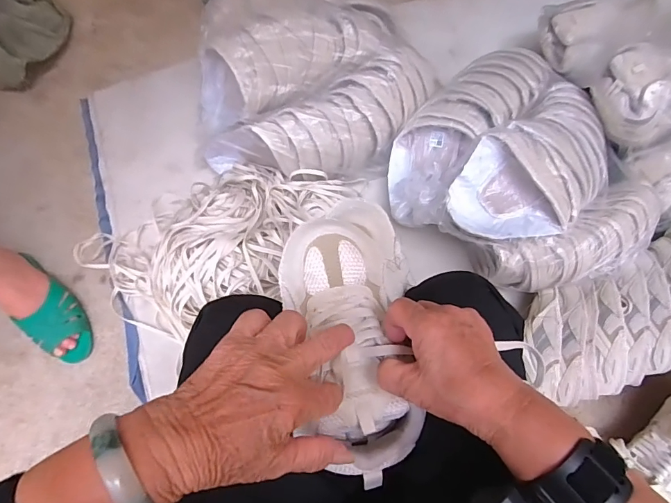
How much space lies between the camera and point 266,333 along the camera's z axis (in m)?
0.282

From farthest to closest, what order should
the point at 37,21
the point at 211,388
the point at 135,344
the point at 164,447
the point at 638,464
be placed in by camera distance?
the point at 37,21, the point at 135,344, the point at 638,464, the point at 211,388, the point at 164,447

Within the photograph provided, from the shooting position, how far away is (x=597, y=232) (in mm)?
617

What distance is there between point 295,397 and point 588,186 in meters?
0.618

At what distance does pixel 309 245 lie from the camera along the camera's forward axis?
372mm

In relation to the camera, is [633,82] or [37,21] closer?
[633,82]

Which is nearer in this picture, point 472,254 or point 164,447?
point 164,447

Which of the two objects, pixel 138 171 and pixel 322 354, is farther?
pixel 138 171

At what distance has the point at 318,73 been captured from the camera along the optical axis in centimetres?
76.2

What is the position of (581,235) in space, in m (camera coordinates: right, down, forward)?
(0.390, -0.025, 0.615)

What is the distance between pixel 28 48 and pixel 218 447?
1.066 metres

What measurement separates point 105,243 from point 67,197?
0.158 meters

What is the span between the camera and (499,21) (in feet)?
2.951

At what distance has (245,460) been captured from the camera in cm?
24.1

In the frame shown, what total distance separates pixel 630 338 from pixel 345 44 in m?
0.688

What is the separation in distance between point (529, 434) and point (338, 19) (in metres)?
0.748

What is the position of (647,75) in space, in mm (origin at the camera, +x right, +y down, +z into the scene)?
(509, -286, 641)

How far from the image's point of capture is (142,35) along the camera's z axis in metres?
0.984

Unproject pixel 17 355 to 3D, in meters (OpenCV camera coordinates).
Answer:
(-0.566, 0.193, 0.815)

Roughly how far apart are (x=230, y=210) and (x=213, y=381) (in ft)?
1.643

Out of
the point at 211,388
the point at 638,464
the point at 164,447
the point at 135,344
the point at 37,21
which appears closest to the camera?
the point at 164,447

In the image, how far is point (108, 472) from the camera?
0.217 meters

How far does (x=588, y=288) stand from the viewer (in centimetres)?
66.4
